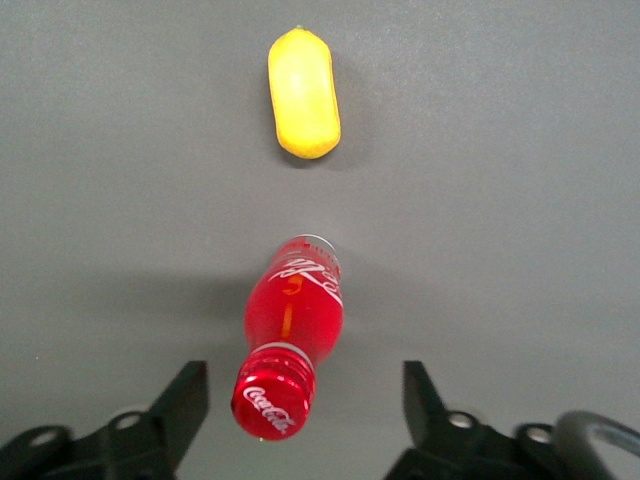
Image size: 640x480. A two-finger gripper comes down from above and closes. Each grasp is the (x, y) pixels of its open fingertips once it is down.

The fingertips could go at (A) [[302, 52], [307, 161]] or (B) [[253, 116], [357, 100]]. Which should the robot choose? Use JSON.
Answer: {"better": "B", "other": "finger_hits_object"}

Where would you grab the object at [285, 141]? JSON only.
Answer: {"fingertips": [[259, 106], [347, 90]]}

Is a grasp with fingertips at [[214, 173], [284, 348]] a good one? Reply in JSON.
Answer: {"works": false, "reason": "finger_hits_object"}

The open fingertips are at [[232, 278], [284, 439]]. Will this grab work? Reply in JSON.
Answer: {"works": true}

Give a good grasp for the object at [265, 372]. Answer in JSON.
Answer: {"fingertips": [[214, 305], [347, 398]]}

